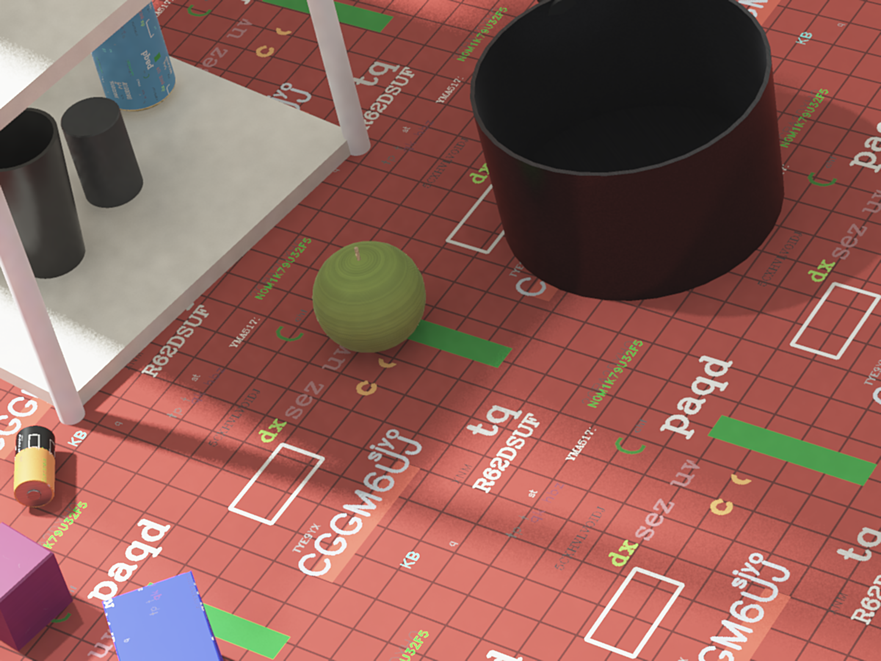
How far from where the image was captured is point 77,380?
2.042 meters

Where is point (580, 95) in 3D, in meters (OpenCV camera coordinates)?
(0.098, -0.164, 2.137)

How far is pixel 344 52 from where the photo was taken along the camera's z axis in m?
2.117

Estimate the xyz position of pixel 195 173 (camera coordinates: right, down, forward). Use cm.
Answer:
(-17.4, -11.1, 217.2)

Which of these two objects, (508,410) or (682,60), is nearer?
(508,410)

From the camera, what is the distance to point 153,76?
221.4cm

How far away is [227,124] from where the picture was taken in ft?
7.234

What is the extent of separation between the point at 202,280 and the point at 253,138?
14.1 centimetres

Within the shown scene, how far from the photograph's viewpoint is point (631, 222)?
197.0 cm

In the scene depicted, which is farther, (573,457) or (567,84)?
(567,84)

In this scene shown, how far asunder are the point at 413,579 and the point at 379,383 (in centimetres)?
17.6

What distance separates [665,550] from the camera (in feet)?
6.111

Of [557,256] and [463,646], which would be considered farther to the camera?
[557,256]

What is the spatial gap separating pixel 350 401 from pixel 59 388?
0.628ft

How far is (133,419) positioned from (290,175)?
0.758 feet

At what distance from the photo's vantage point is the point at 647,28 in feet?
6.901

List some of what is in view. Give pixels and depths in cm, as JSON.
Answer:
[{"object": "pot", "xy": [629, 117], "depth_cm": 214.7}, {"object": "cylinder", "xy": [102, 152], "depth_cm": 212.6}]

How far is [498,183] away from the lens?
6.622 ft
